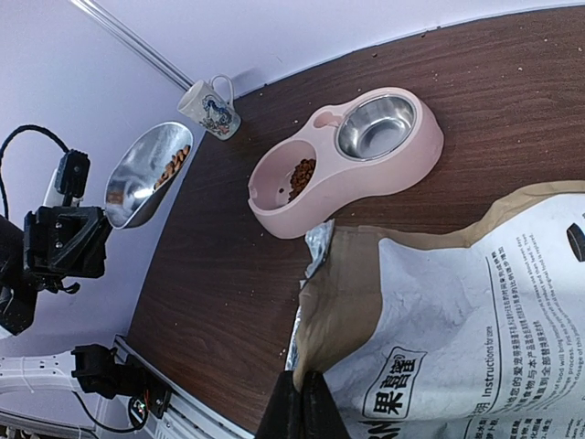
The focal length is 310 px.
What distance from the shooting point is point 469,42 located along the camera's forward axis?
40.6 centimetres

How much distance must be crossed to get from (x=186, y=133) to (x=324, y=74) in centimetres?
47.7

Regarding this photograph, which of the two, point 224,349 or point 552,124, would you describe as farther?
point 224,349

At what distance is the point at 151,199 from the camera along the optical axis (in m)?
0.23

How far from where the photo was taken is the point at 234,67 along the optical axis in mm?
752

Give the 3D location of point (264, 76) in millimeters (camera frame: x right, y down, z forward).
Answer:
(-85, -371, 758)

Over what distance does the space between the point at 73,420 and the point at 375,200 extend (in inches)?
33.60

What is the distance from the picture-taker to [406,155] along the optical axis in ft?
1.13

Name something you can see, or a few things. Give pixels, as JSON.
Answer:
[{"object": "tan paper bag", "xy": [457, 311]}]

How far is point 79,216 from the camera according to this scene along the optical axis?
0.819 ft

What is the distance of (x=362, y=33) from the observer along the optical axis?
0.56 m

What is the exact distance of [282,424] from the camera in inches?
2.44

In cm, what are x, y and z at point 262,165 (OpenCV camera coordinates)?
(-5.5, -8.3, 49.7)

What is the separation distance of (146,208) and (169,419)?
421 millimetres

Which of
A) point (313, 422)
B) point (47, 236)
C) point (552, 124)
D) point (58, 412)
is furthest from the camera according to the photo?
point (58, 412)

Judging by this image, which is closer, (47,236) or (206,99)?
(47,236)

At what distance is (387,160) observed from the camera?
13.72 inches

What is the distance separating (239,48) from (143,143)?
578 millimetres
